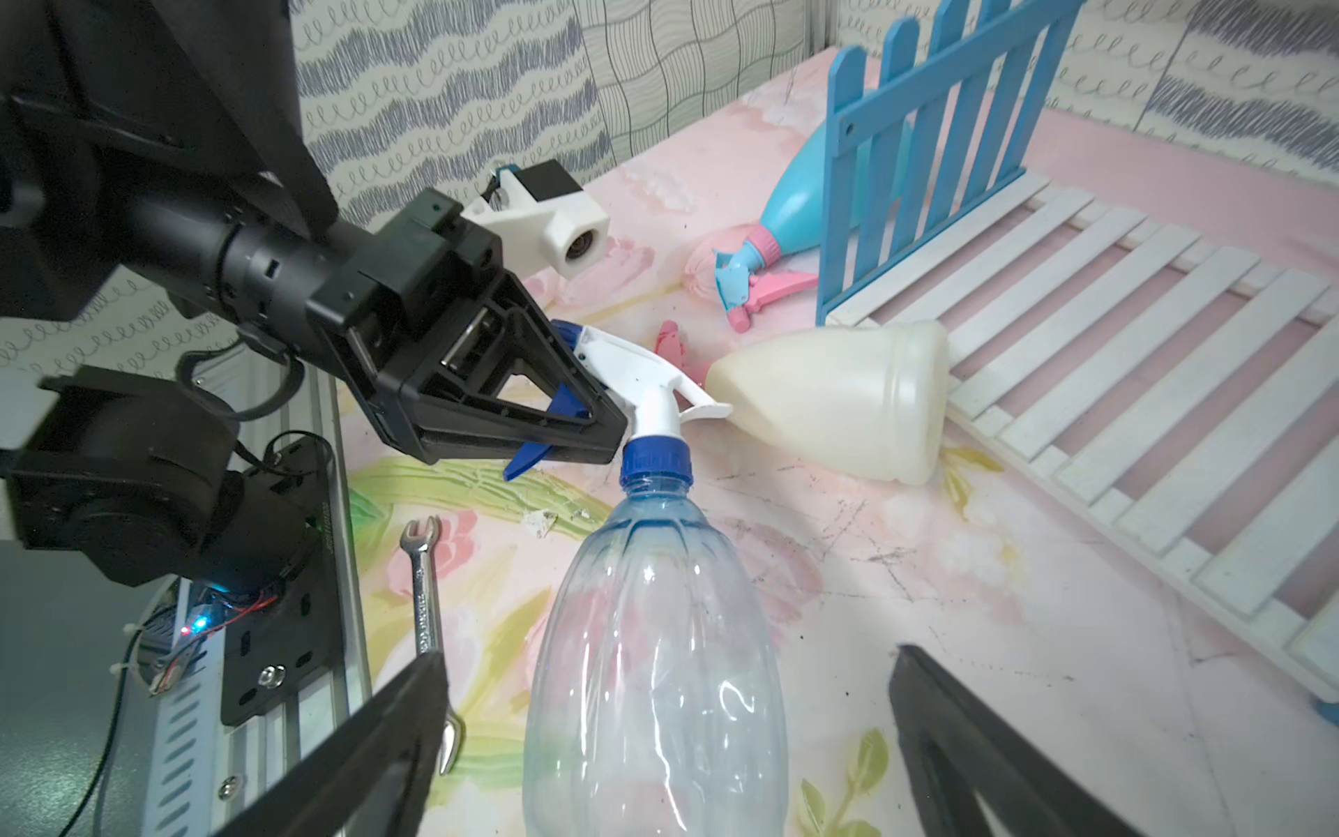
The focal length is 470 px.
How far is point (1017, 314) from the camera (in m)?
0.302
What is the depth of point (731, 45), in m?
0.611
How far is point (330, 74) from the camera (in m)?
0.430
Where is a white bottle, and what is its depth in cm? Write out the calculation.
Location: (839, 393)
Endpoints: (827, 327), (827, 466)
Size in pixels = 466 − 327 = 139 px
True size ≈ 7.1 cm
Distance from the camera = focal length × true size / size in pixels = 470 × 7.1 / 139 = 24.0 cm
